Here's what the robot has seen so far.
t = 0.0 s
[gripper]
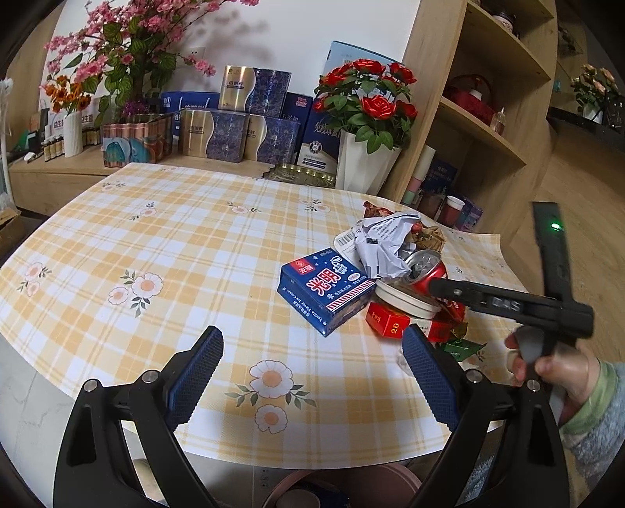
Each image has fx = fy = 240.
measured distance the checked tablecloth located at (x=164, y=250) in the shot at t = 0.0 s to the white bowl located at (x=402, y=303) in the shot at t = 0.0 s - 30.2 centimetres.
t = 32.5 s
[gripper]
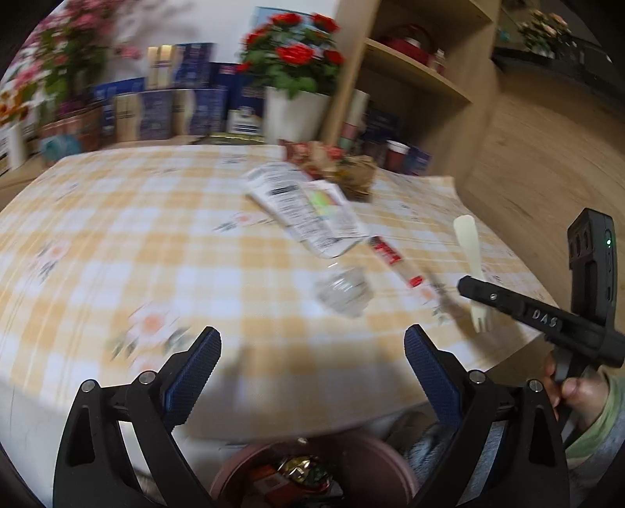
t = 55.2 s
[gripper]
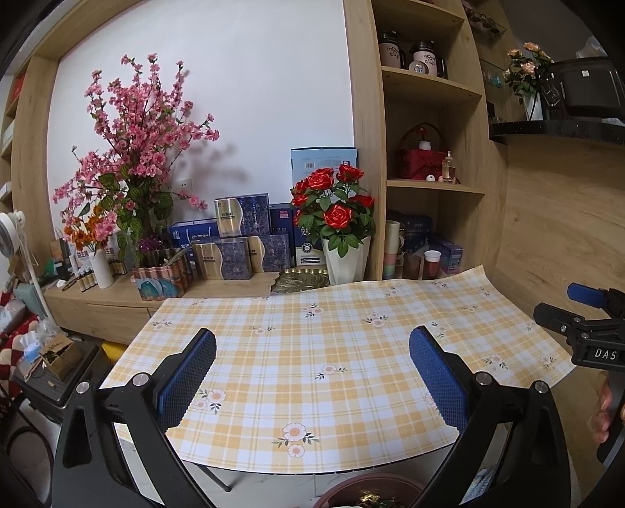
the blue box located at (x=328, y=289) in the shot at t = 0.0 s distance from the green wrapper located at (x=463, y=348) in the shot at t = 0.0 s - 16.8 centimetres.
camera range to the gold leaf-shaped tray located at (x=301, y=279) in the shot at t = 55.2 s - 93.5 centimetres.
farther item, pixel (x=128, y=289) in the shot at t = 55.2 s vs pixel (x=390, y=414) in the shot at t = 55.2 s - Pixel (x=128, y=289) in the shot at t = 55.2 s.
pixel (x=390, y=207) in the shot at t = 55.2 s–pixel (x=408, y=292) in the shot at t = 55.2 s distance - 45.7 centimetres.
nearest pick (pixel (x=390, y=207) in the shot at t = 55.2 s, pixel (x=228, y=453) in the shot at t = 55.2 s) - Pixel (x=228, y=453) in the shot at t = 55.2 s.
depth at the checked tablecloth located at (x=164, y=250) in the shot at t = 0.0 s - 28.1 centimetres.
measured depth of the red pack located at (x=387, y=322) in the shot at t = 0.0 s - 22.7 centimetres.
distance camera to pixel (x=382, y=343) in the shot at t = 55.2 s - 53.8 centimetres.
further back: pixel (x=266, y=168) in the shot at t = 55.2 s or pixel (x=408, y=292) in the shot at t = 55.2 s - Pixel (x=266, y=168) in the shot at t = 55.2 s.
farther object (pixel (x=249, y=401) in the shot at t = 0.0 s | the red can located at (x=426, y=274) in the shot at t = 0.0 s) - The red can located at (x=426, y=274) in the shot at t = 0.0 s.
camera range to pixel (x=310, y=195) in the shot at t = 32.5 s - 30.9 centimetres.
